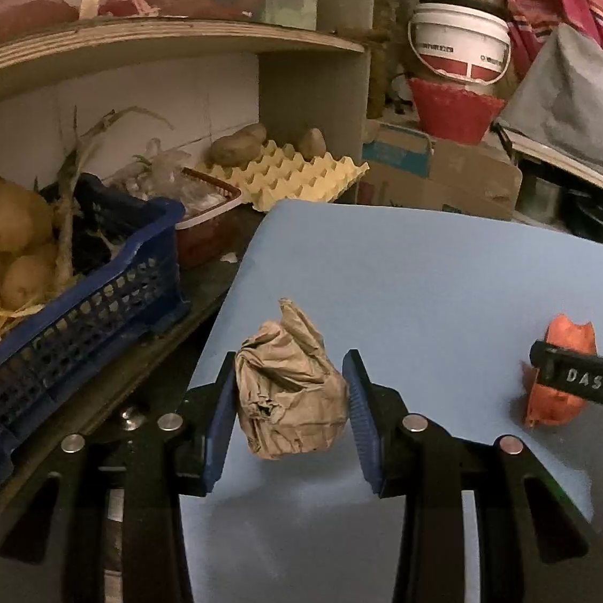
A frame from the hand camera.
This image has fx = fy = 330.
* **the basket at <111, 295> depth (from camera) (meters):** 0.261
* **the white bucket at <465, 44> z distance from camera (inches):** 24.3
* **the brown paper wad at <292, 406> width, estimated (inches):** 1.3
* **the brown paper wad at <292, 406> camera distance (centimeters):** 9.7
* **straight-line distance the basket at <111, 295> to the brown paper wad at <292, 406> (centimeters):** 23.0
